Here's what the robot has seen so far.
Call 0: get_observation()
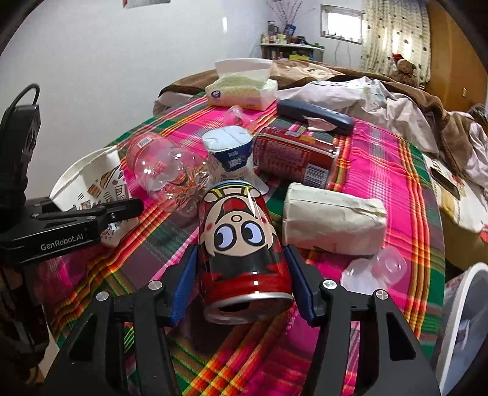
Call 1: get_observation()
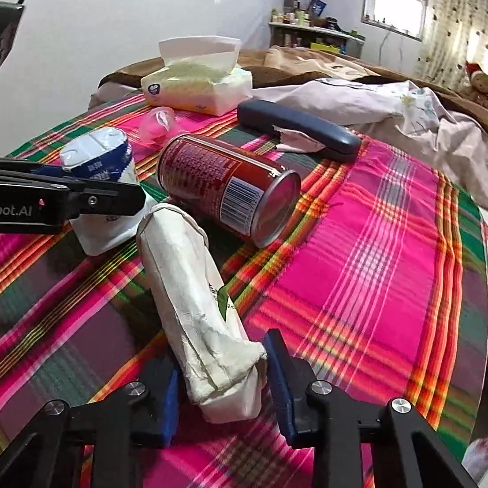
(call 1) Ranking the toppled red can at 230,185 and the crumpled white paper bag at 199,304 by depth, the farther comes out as the toppled red can.
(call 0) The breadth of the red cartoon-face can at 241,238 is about 47 millimetres.
